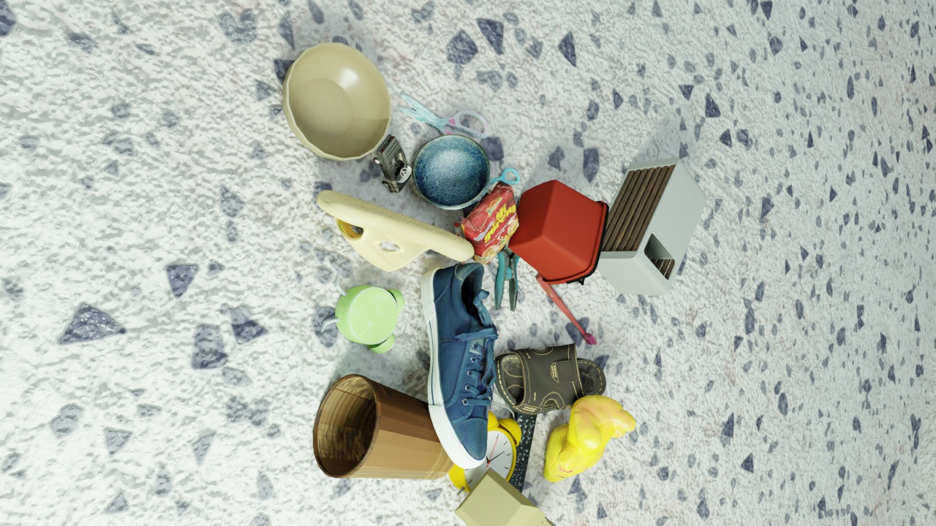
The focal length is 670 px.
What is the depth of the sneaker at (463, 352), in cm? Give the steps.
Opposite edges: (455, 264), (468, 469)
Physical span parallel to the image plane ≈ 28.6 cm
Span in the image = √((468 − 455)² + (469 − 264)²) = 205 px
Distance = focal length × physical span / span in the image = 670 × 28.6 / 205 = 93.5 cm
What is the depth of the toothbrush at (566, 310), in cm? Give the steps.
Opposite edges: (536, 275), (594, 345)
Physical span parallel to the image plane ≈ 16.1 cm
Span in the image = √((594 − 536)² + (345 − 275)²) = 91 px
Distance = focal length × physical span / span in the image = 670 × 16.1 / 91 = 118.5 cm
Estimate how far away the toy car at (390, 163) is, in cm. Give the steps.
Opposite edges: (382, 141), (402, 188)
Physical span parallel to the image plane ≈ 7.2 cm
Span in the image = √((402 − 382)² + (188 − 141)²) = 51 px
Distance = focal length × physical span / span in the image = 670 × 7.2 / 51 = 94.6 cm
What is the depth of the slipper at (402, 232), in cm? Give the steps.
Opposite edges: (316, 199), (473, 256)
Physical span parallel to the image plane ≈ 23.1 cm
Span in the image = √((473 − 316)² + (256 − 199)²) = 167 px
Distance = focal length × physical span / span in the image = 670 × 23.1 / 167 = 92.7 cm
